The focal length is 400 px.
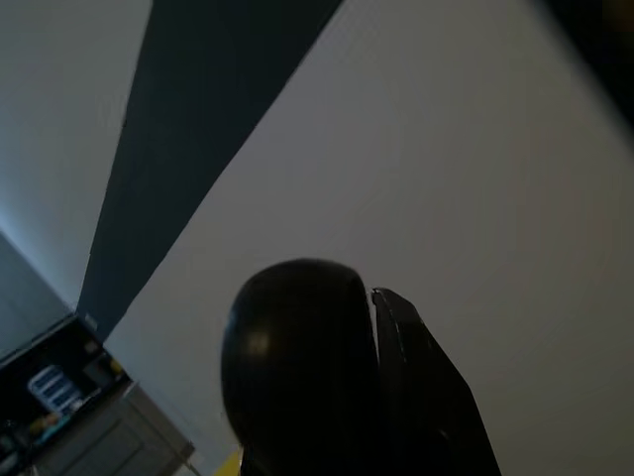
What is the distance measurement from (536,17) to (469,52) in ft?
0.153

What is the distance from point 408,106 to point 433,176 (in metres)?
0.066

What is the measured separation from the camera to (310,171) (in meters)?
0.431

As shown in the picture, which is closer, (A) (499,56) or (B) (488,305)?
(A) (499,56)

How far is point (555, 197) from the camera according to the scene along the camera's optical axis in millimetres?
320

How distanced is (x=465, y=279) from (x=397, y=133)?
0.159m

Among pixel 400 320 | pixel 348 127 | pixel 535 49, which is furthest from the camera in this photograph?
pixel 348 127

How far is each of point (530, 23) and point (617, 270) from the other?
0.204 metres

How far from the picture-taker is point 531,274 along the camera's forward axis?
0.362 metres

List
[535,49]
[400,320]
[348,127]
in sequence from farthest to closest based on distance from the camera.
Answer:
[348,127]
[535,49]
[400,320]

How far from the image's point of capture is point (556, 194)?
31.8cm

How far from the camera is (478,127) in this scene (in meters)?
0.322

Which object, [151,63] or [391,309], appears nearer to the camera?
[391,309]

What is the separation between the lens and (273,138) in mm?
436

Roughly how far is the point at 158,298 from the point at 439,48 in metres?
0.738

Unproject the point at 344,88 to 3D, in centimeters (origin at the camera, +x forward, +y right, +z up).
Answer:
(36.5, 2.5, 13.2)

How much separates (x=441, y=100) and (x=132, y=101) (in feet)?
1.315

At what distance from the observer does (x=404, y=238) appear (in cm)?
41.0

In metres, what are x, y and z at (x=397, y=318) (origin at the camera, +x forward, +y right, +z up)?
(0.085, 0.017, -0.018)

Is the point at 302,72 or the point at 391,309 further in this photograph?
the point at 302,72

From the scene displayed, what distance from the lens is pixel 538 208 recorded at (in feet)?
1.085

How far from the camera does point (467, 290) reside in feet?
1.319

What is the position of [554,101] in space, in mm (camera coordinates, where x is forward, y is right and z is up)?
(287, 170, 95)
